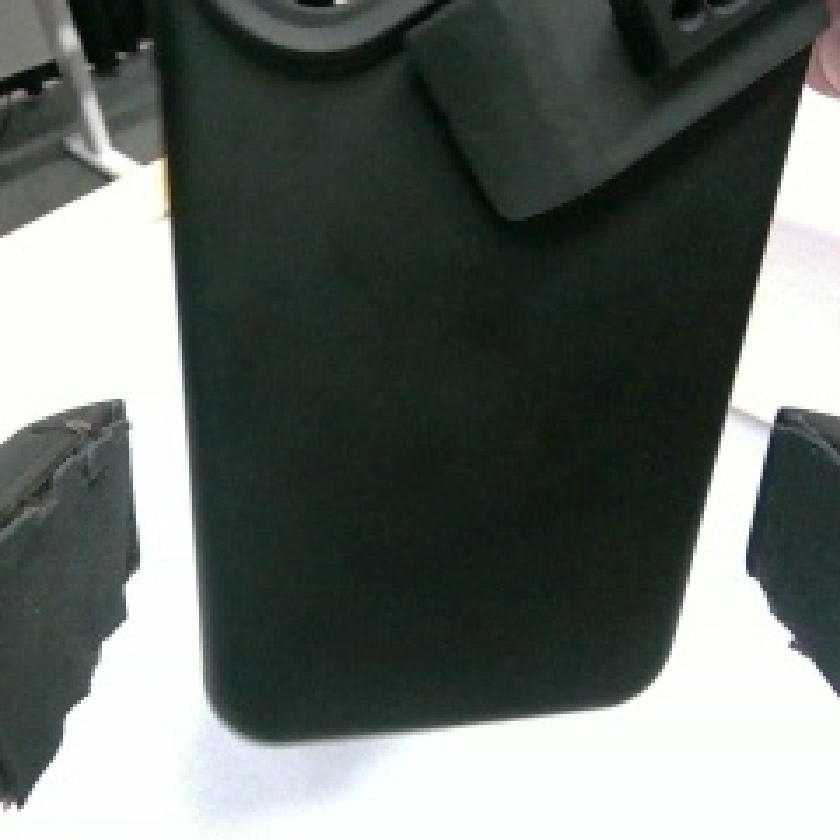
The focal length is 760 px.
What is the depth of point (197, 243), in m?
0.076
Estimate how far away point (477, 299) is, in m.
0.080
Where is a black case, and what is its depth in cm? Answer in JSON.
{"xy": [474, 190], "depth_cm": 7.5}
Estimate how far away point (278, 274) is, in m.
0.077
